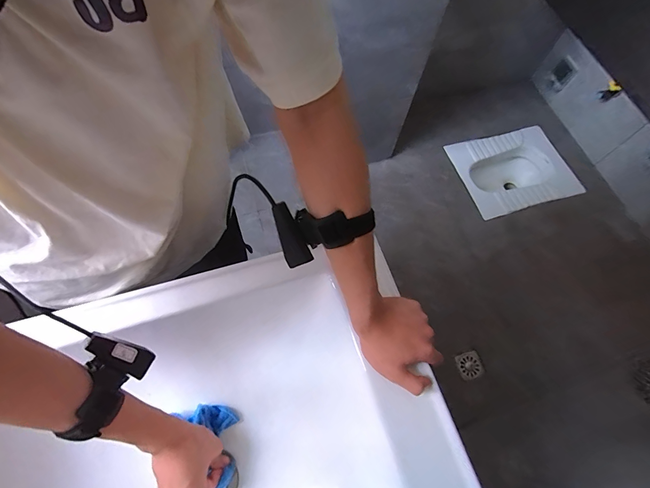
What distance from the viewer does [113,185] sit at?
1.115 ft

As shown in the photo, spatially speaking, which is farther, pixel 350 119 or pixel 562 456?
pixel 562 456

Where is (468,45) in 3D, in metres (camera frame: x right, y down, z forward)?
(0.564, -0.780, 1.341)

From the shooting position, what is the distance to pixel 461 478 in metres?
0.370

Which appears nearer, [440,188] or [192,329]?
[192,329]

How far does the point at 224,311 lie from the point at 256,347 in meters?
0.073

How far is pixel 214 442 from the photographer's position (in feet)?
1.415

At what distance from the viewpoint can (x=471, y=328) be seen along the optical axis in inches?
49.22

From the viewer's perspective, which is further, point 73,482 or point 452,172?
point 452,172

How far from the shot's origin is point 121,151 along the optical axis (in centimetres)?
31.7

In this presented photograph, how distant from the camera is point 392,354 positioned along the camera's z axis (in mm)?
392

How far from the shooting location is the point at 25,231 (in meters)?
0.372

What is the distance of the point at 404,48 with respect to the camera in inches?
38.29

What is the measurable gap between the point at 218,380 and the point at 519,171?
1494 mm

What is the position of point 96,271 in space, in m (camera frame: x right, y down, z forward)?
(-0.291, 0.035, 0.434)

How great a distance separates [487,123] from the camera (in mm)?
1467

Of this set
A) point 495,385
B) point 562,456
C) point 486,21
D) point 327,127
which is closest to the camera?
point 327,127

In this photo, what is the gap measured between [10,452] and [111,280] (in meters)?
0.216

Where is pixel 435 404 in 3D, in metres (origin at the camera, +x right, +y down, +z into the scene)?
(0.131, 0.189, 0.402)

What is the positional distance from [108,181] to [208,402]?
33.4 centimetres

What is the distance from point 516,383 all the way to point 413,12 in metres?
1.123

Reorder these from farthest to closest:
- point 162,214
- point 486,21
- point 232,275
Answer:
point 486,21
point 232,275
point 162,214

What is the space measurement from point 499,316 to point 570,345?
0.743 feet
